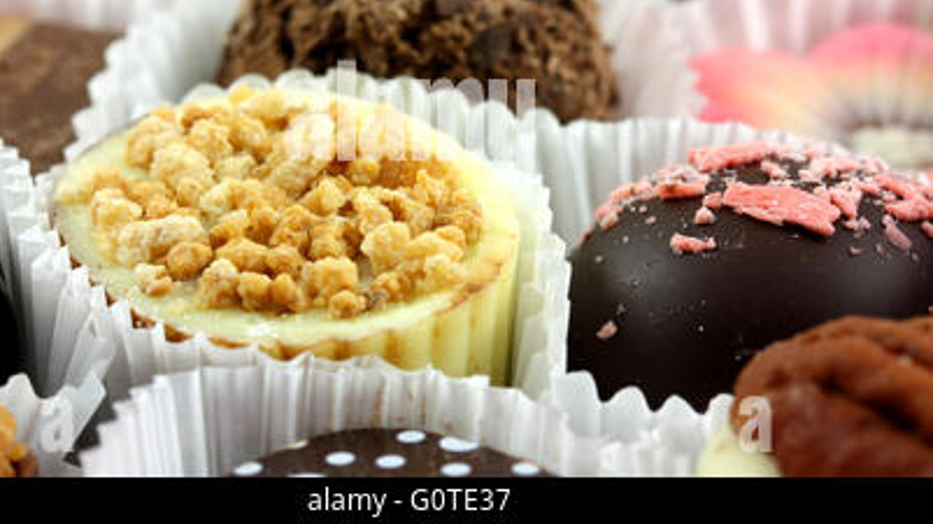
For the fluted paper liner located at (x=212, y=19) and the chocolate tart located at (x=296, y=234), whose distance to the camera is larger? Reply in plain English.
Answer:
That's the fluted paper liner.
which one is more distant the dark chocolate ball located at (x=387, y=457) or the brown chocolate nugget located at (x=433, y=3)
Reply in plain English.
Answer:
My answer is the brown chocolate nugget.
